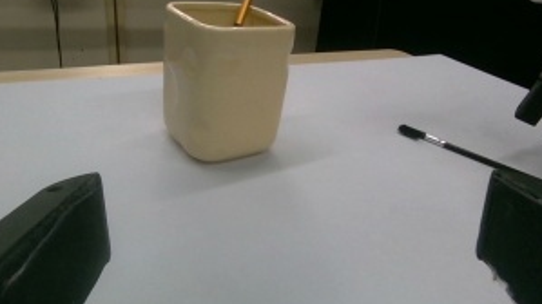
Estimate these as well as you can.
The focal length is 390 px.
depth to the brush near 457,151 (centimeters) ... 39.1
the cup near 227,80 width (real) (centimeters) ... 9.7
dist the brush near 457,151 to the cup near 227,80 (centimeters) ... 25.5
